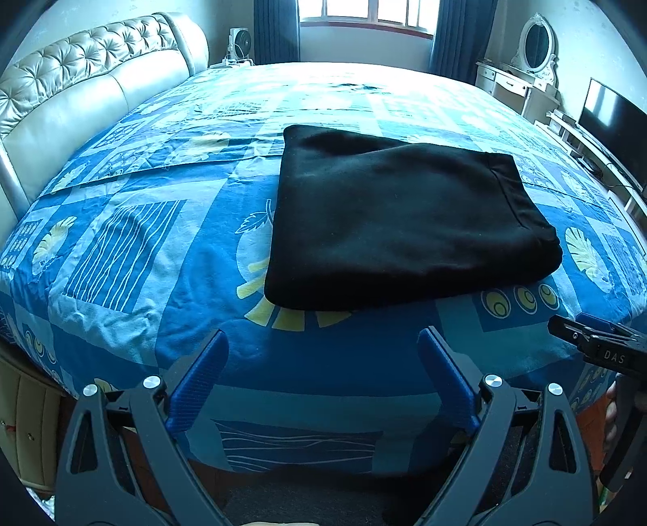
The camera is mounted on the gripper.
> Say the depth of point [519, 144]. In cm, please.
Roughly 47.9 centimetres
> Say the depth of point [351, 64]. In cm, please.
Roughly 110.4 centimetres
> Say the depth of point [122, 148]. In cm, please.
Roughly 44.1 centimetres
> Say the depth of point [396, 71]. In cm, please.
Roughly 101.8 centimetres
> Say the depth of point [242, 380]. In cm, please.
Roughly 15.4 centimetres
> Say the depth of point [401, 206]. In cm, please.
Roughly 20.4 centimetres
